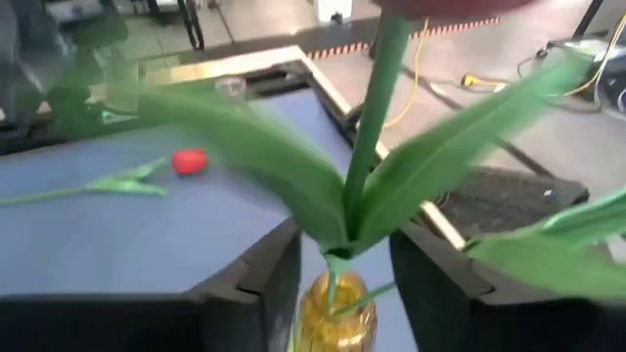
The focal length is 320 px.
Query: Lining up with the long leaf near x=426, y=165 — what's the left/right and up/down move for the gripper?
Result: right: 2.1 cm; up: 2.7 cm
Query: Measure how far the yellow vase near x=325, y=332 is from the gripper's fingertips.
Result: ~13.4 cm
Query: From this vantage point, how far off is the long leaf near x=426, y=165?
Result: ~9.2 cm
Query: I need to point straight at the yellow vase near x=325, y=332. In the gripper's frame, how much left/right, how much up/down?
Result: left: 0.6 cm; down: 11.7 cm
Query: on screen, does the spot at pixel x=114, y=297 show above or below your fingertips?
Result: below
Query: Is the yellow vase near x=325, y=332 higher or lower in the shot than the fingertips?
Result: lower
